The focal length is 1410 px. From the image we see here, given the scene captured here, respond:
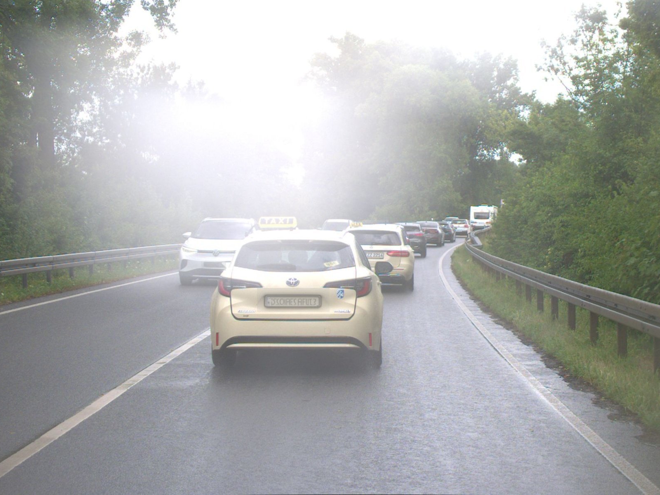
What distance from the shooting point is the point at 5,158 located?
33.0m

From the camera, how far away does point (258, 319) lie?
13478mm

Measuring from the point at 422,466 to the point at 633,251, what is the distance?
1150 cm

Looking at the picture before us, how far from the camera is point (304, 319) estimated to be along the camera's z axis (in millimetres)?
13285

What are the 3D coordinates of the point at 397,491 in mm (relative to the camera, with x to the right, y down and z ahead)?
(385, 1388, 8095)

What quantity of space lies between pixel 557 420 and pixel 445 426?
44.8 inches

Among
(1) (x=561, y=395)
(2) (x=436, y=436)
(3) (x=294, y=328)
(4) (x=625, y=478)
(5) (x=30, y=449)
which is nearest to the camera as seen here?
(4) (x=625, y=478)

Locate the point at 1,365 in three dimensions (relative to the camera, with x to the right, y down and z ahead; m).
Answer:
(-3.42, 1.22, 14.79)

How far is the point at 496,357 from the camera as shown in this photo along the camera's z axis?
16349 mm

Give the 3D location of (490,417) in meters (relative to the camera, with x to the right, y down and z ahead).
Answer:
(1.27, 1.33, 11.12)

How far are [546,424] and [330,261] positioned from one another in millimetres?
4093

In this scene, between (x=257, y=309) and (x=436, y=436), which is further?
(x=257, y=309)

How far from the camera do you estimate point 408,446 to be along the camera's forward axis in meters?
9.63

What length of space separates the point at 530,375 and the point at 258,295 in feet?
9.54

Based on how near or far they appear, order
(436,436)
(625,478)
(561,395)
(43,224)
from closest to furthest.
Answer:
1. (625,478)
2. (436,436)
3. (561,395)
4. (43,224)

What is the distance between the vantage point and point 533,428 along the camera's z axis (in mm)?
10730

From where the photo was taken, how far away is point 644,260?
18057 millimetres

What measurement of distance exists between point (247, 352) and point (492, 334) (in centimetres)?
659

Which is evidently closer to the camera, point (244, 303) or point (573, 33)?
point (244, 303)

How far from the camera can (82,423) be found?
35.0 feet

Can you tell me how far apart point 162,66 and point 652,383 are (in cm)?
6290

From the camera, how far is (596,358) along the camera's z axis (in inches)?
591

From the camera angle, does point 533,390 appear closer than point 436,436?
No
